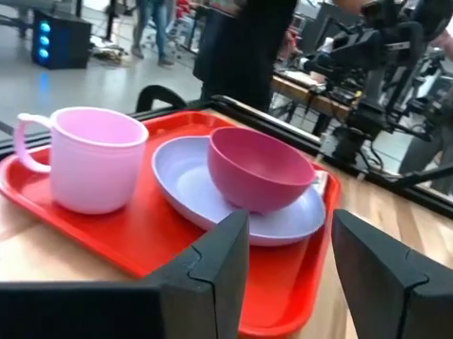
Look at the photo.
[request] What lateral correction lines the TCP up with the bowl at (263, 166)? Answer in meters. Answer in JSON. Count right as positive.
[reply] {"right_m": -0.017}
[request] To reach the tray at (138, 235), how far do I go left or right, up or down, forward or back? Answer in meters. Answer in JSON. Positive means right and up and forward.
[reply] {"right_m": -0.144, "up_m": -0.114, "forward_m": 0.177}
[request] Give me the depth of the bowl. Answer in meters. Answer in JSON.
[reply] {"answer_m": 0.470}
